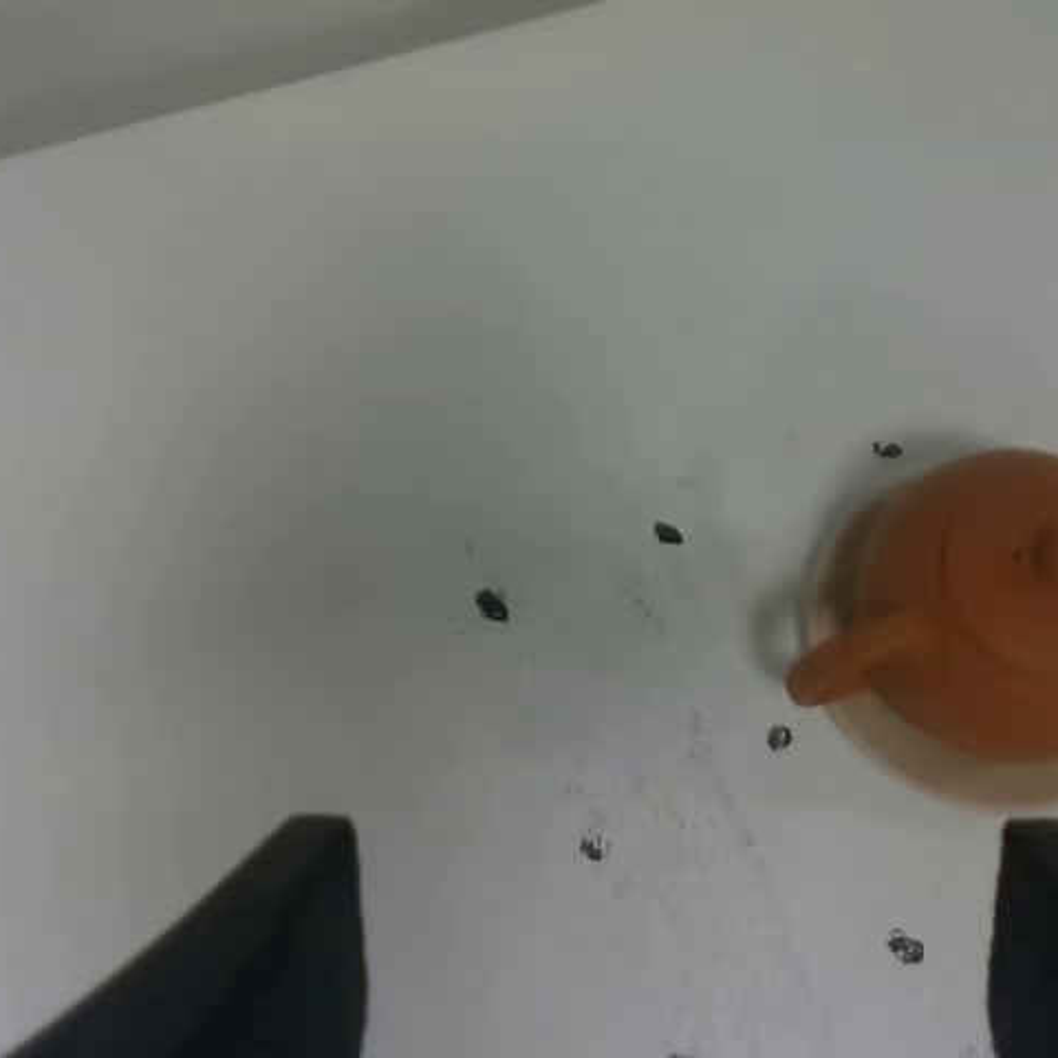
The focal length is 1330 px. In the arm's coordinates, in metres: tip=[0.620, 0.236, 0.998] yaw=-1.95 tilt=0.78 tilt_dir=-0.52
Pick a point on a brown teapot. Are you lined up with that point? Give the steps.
Brown teapot: pixel (1017, 629)
Where the gripper would land if lowered vertically: (534, 988)
Gap right in the picture ≈ 0.118 m
Gap up in the picture ≈ 0.084 m
Picture right, in the arm's axes = (cos(yaw), sin(yaw)) = (cos(-1.95), sin(-1.95)) = (-0.370, -0.929)
Picture up, in the arm's axes = (-sin(yaw), cos(yaw)) = (0.929, -0.370)
Move = gap right × picture right + gap up × picture up = 0.118 × (-0.370, -0.929) + 0.084 × (0.929, -0.370) = (0.034, -0.141) m
Goal = tip + move = (0.620, 0.236) + (0.034, -0.141) = (0.654, 0.095) m
Distance to move = √(0.034² + (-0.141)²) = 0.145 m
Lined up (within 0.02 m)? 0.145 ≥ 0.02, so no
